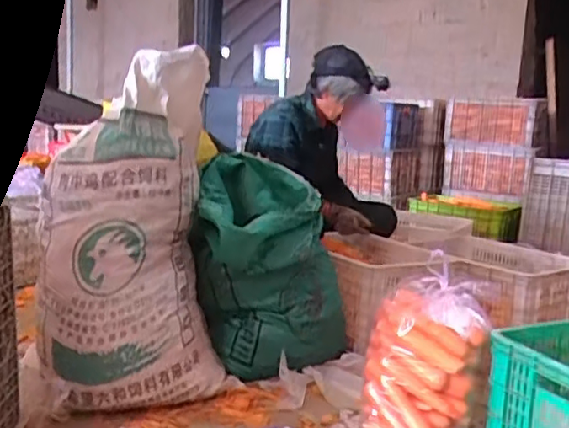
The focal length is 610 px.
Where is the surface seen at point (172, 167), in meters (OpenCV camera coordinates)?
(-0.254, -0.106, 1.386)

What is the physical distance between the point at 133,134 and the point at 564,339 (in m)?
1.036

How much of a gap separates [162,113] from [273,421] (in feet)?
2.417

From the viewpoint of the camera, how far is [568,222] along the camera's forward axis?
262.6cm

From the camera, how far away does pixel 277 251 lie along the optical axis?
1.431m

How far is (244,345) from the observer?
1.512m

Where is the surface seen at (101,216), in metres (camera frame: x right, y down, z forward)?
(-0.392, 0.005, 1.302)

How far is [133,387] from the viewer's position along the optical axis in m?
1.312

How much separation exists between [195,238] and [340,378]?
1.700 feet

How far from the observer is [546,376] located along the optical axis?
1107 millimetres

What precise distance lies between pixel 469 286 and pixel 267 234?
0.459 meters

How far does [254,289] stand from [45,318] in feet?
1.557

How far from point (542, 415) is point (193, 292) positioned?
0.815 metres

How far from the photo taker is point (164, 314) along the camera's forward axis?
4.454 feet

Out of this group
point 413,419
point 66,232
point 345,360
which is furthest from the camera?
point 345,360

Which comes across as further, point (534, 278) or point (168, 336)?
point (534, 278)

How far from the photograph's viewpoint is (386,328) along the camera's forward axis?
1.253 meters

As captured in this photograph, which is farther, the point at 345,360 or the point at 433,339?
the point at 345,360

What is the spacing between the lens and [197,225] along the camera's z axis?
4.918ft

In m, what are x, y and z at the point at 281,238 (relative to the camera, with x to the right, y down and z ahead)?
(-0.007, 0.056, 1.422)

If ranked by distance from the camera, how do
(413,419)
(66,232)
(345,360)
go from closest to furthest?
1. (413,419)
2. (66,232)
3. (345,360)

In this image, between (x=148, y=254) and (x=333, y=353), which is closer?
(x=148, y=254)

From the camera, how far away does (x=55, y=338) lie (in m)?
1.292
